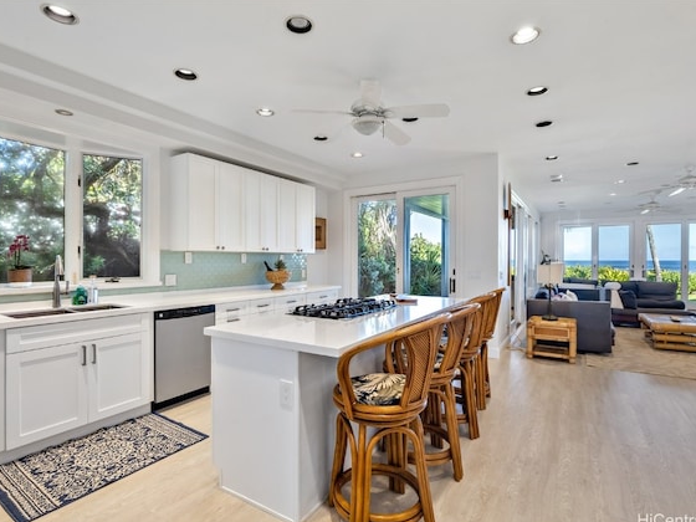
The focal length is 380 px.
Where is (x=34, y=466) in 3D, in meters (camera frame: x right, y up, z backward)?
(-1.90, -1.24, -2.25)

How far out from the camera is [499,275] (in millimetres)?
4701

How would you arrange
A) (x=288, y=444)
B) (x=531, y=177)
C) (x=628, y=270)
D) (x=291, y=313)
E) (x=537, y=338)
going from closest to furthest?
1. (x=288, y=444)
2. (x=291, y=313)
3. (x=537, y=338)
4. (x=531, y=177)
5. (x=628, y=270)

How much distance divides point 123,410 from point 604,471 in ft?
10.7

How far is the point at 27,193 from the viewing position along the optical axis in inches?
120

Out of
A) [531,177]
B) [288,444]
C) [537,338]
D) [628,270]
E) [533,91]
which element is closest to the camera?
[288,444]

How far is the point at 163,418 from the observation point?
2.96 m

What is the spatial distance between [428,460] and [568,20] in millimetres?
2560

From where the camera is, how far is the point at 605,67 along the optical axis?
8.63 ft

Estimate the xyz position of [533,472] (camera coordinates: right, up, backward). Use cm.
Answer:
(108, -123, -221)

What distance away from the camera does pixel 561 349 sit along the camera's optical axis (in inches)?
195

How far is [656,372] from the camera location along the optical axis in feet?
13.8

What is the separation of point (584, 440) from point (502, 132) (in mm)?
2868

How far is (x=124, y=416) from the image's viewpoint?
2872 millimetres

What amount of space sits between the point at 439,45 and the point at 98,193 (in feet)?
10.5

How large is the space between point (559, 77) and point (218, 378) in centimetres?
306

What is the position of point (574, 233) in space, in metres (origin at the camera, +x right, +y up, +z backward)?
(6.32, 0.78, -10.65)

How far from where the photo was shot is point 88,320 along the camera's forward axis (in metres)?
2.61

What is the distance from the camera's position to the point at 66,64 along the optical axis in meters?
2.51

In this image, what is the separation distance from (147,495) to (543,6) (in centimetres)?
331

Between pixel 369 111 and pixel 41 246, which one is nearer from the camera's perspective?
pixel 369 111

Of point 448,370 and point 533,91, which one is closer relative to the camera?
point 448,370

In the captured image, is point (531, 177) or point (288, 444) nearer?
point (288, 444)
